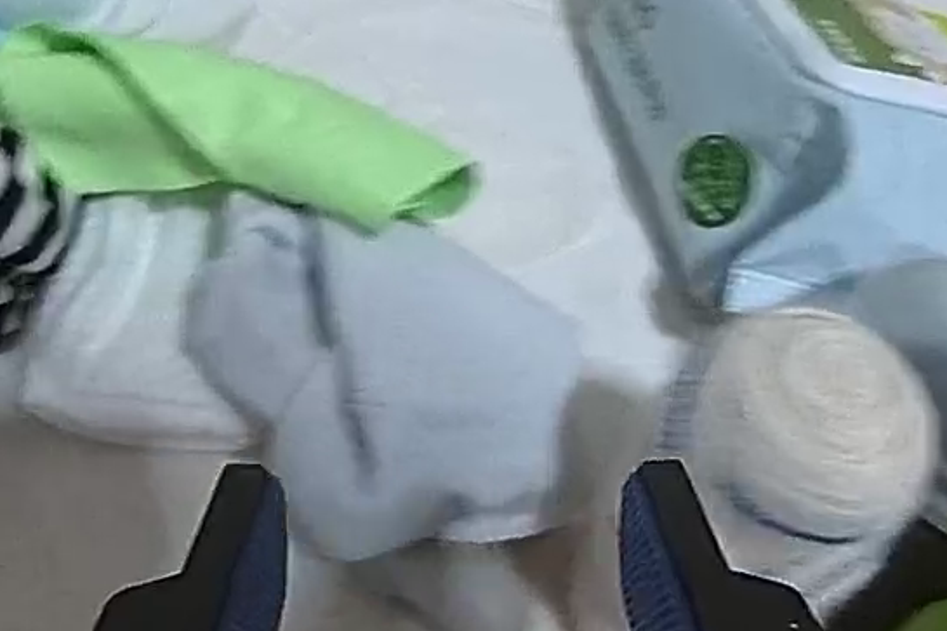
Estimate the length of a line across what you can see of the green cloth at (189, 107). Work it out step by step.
True size ~ 2.8 cm
Opposite edges: (178, 189), (198, 48)
Size in the image = sqrt((198 - 178)**2 + (189 - 48)**2) = 142 px
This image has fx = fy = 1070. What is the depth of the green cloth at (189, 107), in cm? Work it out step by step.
Distance from the camera = focal length * true size / size in the image = 1070 * 2.8 / 142 = 21.1 cm
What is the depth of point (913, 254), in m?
0.228
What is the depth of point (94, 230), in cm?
21.5
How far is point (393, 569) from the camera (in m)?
0.193
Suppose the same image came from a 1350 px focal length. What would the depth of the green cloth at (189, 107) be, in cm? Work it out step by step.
Distance from the camera = focal length * true size / size in the image = 1350 * 2.8 / 142 = 26.6 cm
